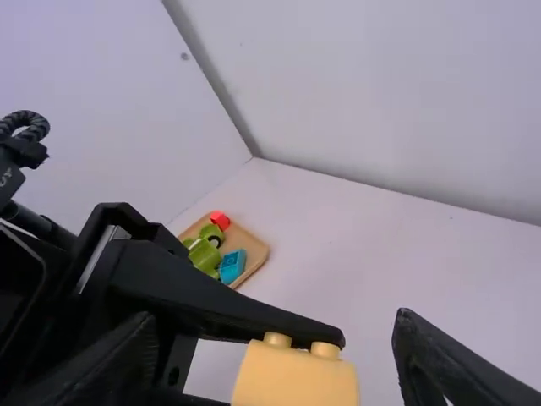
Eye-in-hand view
Describe the move, relative to the hand, that would put the fingertips at the yellow block at (x=296, y=386). In centimetres, please.

right 0.6 centimeters / down 0.7 centimeters / back 1.3 centimeters

